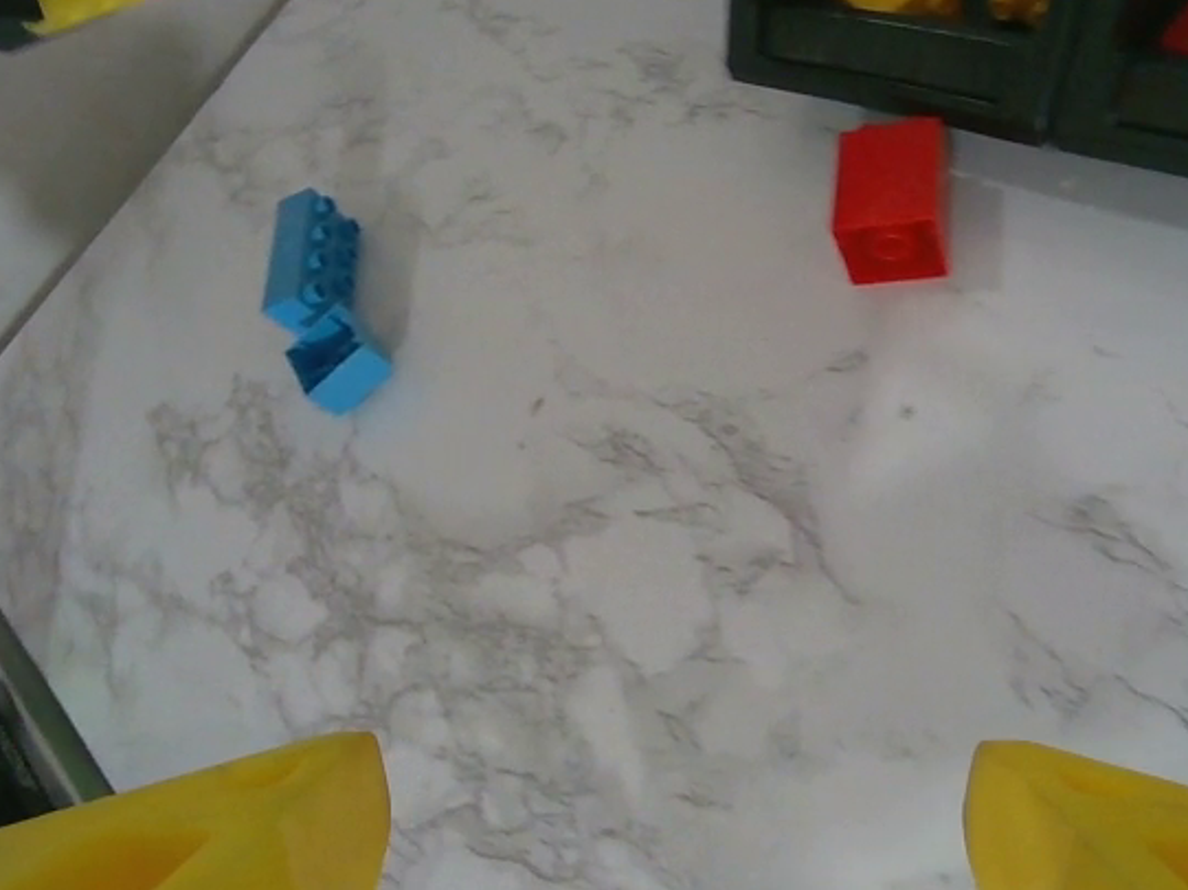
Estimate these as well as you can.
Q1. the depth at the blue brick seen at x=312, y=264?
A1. 36.9 cm.

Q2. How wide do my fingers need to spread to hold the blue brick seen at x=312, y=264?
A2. 3.5 cm.

